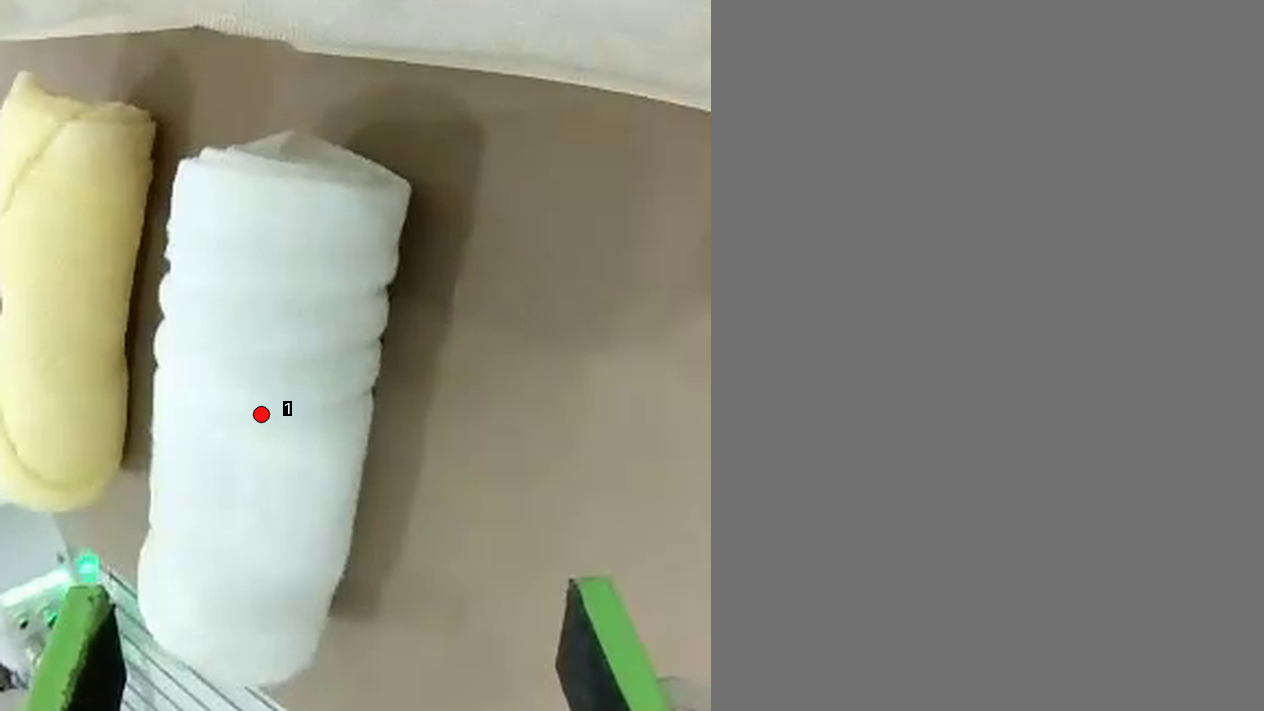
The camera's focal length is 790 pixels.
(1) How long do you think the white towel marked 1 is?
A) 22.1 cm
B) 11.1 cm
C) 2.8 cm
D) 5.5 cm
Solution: A
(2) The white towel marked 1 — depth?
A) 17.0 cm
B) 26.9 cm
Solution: B
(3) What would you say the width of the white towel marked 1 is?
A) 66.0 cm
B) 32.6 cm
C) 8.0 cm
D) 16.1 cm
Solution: C
